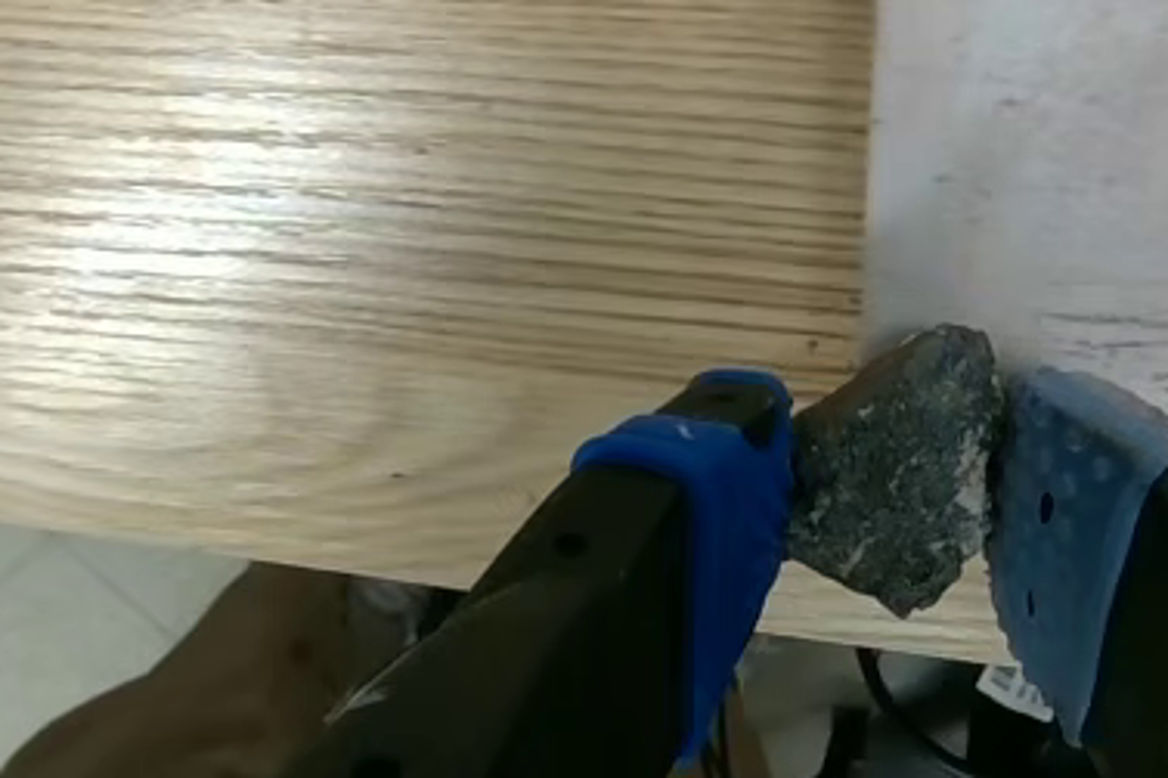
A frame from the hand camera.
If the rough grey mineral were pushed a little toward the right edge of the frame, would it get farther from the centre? Yes.
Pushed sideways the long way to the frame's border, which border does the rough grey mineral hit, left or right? Left.
